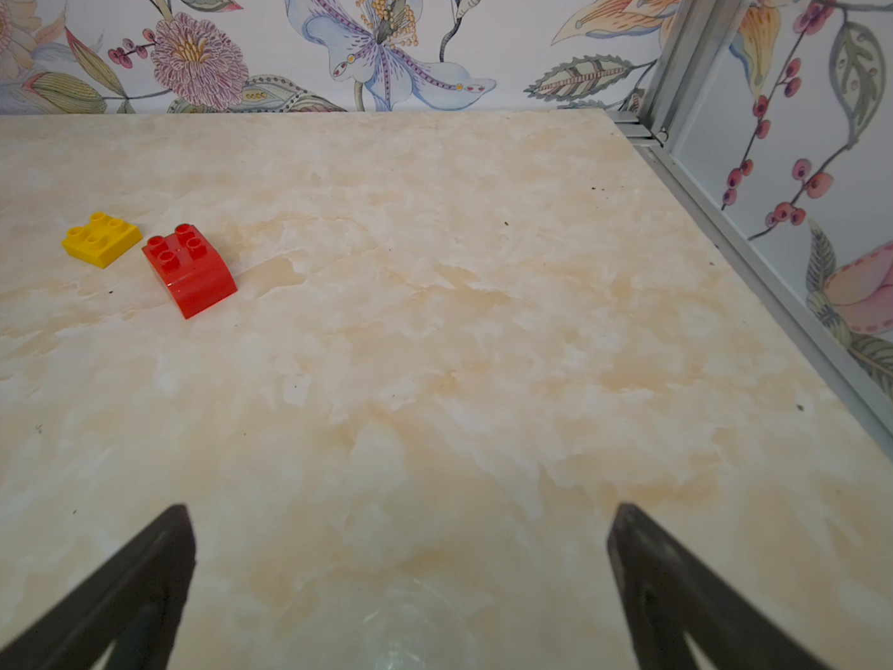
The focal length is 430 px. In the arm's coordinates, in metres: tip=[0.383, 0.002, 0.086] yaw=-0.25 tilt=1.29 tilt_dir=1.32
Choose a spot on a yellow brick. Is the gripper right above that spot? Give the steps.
Yellow brick: pixel (98, 242)
Where the gripper would land: (399, 623)
Gap right in the image: about -0.185 m
Gap up in the image: about 0.174 m
Image right, in the arm's axes = (cos(yaw), sin(yaw)) = (cos(-0.25), sin(-0.25)) = (0.969, -0.247)
Image up, in the arm's axes = (-sin(yaw), cos(yaw)) = (0.247, 0.969)
Move = gap right * image right + gap up * image up = -0.185 * (0.969, -0.247) + 0.174 * (0.247, 0.969) = (-0.136, 0.214) m
Goal = tip + move = (0.383, 0.002) + (-0.136, 0.214) = (0.247, 0.216) m
Length of the move = sqrt((-0.136)^2 + 0.214^2) = 0.254 m
Lined up (within 0.02 m)? 0.254 >= 0.02, so no
